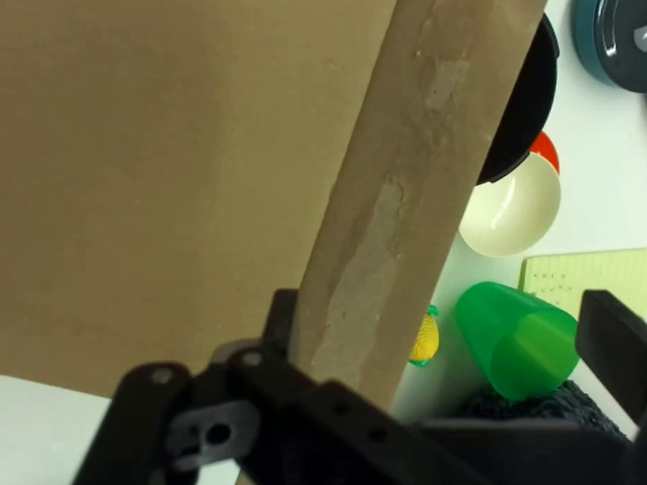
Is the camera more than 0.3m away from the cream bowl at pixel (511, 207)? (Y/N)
Y
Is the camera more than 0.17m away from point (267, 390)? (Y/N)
N
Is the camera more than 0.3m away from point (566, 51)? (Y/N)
Y
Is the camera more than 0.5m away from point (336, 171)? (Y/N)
N
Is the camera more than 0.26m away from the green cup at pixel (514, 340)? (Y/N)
Y
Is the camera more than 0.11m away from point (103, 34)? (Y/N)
Y
